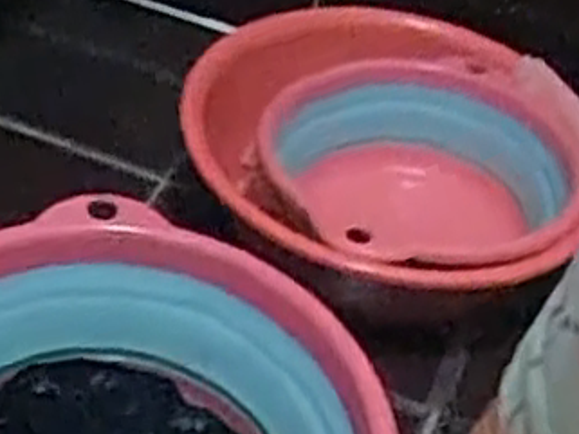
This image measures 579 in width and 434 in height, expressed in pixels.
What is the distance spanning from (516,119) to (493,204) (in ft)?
0.27

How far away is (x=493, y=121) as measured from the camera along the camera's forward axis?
1.12 meters

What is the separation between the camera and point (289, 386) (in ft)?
2.83

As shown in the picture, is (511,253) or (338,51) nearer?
(511,253)

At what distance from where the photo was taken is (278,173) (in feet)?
3.52

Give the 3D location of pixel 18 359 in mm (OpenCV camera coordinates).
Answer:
(-196, 103, 846)

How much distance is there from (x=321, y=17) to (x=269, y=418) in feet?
1.40

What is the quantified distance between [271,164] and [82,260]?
26.3 cm

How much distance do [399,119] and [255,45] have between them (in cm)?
15.1

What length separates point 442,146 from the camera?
1.12 meters

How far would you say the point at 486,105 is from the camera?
3.675ft

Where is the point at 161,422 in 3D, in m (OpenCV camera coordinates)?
(-0.093, 0.149, 0.854)

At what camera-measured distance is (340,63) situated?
1.10 metres

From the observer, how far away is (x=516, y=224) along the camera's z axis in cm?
111.4

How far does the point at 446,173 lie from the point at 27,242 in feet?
1.42

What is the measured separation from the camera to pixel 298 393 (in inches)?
33.99

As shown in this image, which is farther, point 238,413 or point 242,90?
point 242,90

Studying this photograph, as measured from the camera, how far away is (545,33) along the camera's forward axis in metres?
1.24

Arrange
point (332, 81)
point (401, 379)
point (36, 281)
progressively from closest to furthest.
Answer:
point (36, 281), point (401, 379), point (332, 81)

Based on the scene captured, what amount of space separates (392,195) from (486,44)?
0.17m

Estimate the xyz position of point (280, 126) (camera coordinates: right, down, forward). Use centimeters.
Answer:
(-0.8, -8.1, 106.8)

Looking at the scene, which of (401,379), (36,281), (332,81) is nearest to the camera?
(36,281)

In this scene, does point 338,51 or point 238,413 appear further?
point 338,51
